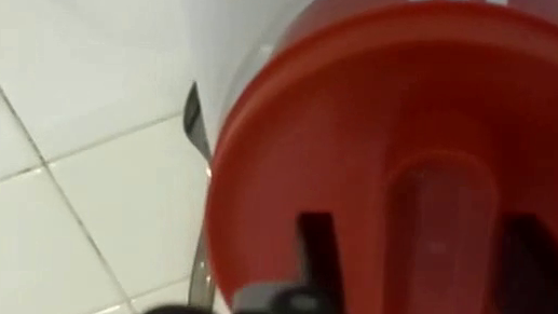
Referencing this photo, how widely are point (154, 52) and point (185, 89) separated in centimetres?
2.7

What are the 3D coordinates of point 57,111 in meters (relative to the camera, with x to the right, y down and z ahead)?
(-0.121, -0.025, 0.433)

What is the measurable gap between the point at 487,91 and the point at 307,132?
0.126 ft

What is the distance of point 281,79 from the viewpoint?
0.168 m

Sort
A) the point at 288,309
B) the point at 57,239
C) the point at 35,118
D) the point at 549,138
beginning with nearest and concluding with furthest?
the point at 288,309 < the point at 549,138 < the point at 35,118 < the point at 57,239

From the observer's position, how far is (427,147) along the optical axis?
0.158 meters

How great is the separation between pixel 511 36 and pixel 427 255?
4.7cm

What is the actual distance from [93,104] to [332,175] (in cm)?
28.5

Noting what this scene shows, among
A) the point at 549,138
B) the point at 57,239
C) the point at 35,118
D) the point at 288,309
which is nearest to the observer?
the point at 288,309

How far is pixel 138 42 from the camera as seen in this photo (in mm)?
420

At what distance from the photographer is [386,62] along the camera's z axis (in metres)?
0.161

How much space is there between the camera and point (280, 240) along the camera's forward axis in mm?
184

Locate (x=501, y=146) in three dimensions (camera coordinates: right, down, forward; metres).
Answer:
(0.047, -0.002, 0.167)

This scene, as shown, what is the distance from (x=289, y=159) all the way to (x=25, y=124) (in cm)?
29.6

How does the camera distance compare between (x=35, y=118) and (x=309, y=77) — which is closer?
(x=309, y=77)

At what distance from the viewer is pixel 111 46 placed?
0.419m

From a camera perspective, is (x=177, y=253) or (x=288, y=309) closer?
(x=288, y=309)

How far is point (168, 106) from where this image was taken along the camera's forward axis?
44.2cm

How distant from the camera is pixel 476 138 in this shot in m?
0.161

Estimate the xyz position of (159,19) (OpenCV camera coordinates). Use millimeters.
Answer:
(-63, -72, 415)

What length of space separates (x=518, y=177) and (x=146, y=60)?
290mm

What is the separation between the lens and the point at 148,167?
46.0 cm
